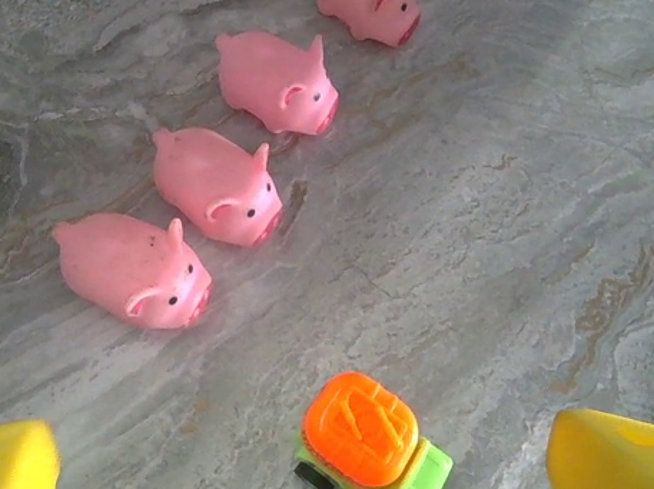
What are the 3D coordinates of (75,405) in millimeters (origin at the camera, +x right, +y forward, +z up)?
(-79, 171, -51)

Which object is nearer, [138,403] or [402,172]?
[138,403]

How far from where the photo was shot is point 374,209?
21.6 centimetres

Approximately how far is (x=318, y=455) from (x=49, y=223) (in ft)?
0.394

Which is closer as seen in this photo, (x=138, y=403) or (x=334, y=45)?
(x=138, y=403)

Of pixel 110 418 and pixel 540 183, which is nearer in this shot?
pixel 110 418

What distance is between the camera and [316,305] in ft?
0.650

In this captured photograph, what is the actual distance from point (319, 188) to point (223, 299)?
5.7 centimetres

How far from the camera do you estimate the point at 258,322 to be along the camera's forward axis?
0.192 metres

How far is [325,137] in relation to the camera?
0.223 metres

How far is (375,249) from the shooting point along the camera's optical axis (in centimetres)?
21.0

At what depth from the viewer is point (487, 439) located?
0.632 ft

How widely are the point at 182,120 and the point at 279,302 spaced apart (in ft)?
0.265

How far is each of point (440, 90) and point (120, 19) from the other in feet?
0.451

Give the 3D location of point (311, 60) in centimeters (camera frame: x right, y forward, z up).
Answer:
(-0.6, 20.3, 6.7)

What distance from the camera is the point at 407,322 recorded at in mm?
202

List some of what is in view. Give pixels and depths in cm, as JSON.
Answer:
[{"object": "orange-topped toy", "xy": [369, 452], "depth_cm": 14.8}]

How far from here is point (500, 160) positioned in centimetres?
23.5
